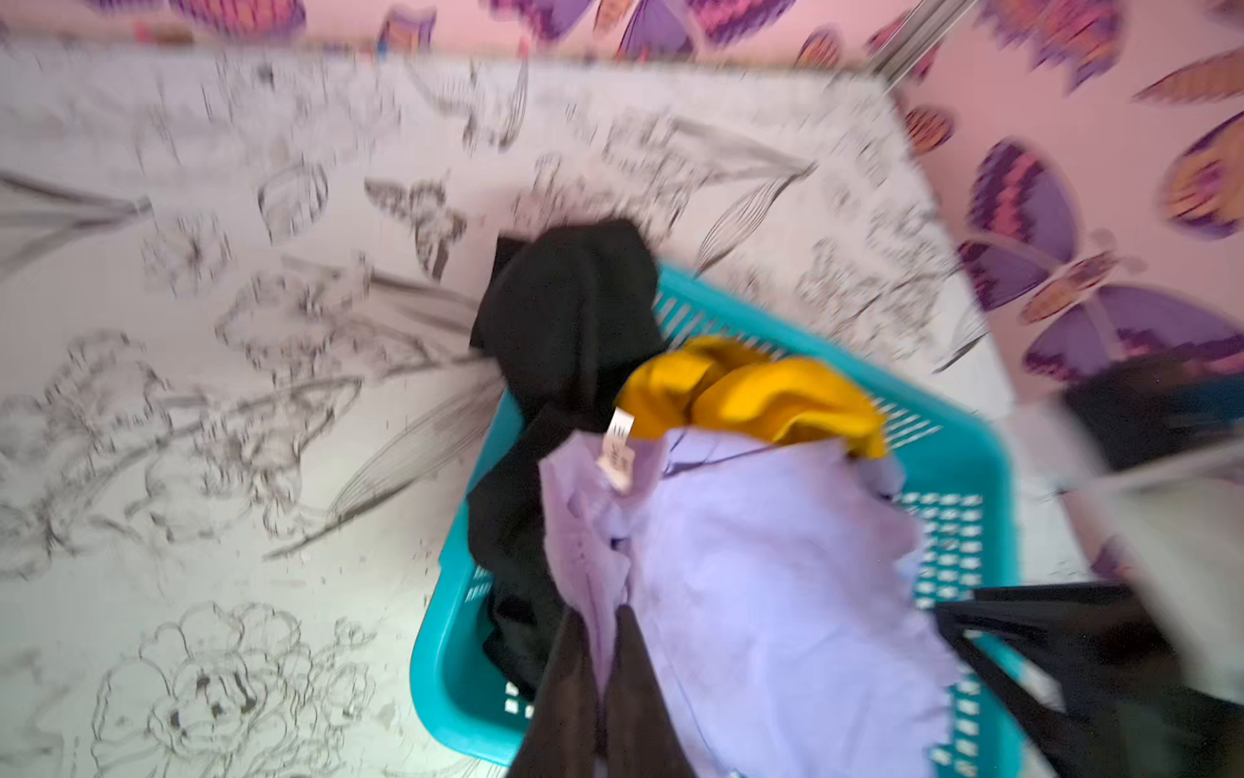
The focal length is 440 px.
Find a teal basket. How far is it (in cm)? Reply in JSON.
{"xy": [433, 660], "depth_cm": 20.3}
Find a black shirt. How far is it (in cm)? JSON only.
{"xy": [572, 303], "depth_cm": 24.4}
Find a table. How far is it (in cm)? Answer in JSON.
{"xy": [202, 472], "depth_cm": 27.7}
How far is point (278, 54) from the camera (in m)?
0.357
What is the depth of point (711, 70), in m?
0.478
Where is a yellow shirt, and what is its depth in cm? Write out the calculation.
Position in the image: (773, 397)
Endpoints: (626, 382), (875, 404)
Size in pixels = sqrt((875 - 626)^2 + (404 - 382)^2) = 250 px
True size: about 15.3 cm
Depth = focal length * true size / size in pixels = 440 * 15.3 / 250 = 26.9 cm
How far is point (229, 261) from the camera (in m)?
0.310
